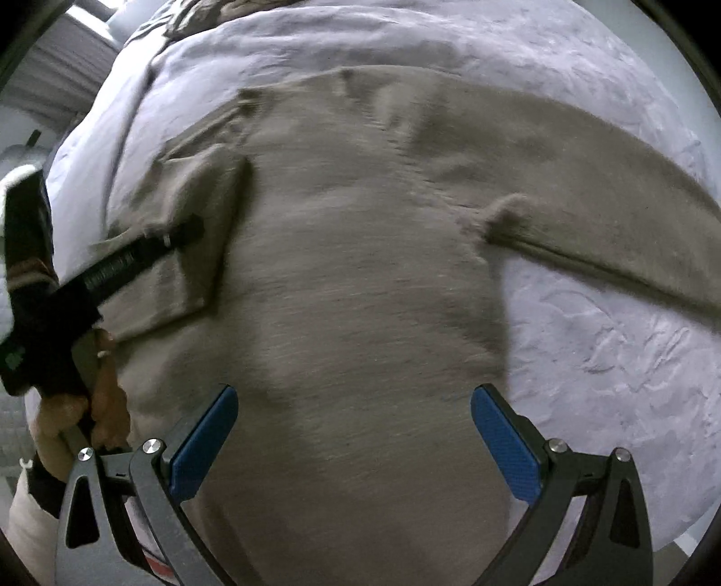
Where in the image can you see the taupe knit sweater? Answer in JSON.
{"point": [361, 280]}

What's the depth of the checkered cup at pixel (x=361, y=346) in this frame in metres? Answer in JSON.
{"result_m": null}

